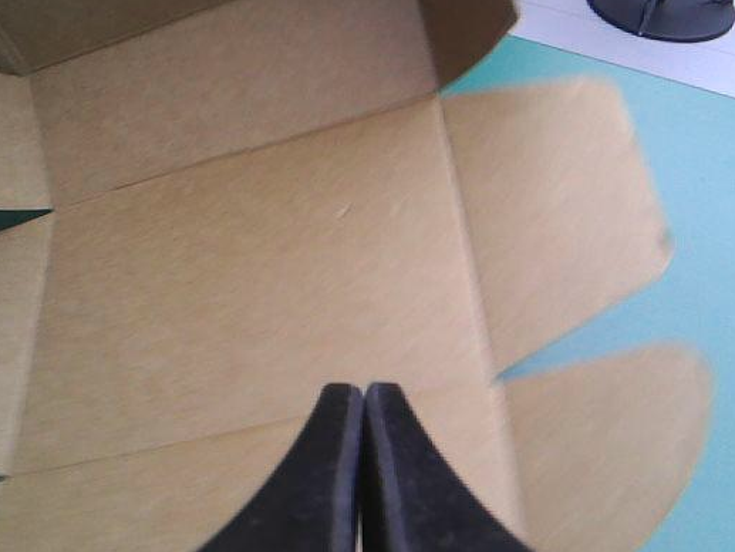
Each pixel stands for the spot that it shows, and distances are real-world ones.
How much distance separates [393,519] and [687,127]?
2.030ft

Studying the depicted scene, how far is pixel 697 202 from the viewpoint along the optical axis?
0.554 m

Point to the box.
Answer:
[258, 268]

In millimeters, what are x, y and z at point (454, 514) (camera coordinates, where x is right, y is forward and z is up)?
(10, 81, -27)

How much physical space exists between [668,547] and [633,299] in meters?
0.172

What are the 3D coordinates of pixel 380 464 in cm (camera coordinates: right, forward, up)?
(0.2, 9.3, -2.4)

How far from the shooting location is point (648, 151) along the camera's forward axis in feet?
1.939

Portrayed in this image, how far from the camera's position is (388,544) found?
0.076 metres

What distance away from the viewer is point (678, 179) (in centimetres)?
57.0

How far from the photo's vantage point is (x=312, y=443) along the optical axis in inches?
3.81

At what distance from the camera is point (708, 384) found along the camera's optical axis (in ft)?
1.453

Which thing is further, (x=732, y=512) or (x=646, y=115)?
(x=646, y=115)

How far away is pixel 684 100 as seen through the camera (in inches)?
25.10

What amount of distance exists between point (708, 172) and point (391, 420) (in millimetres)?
555

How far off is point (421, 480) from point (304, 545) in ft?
0.066

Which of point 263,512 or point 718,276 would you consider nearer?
point 263,512

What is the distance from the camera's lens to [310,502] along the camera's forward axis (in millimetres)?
82
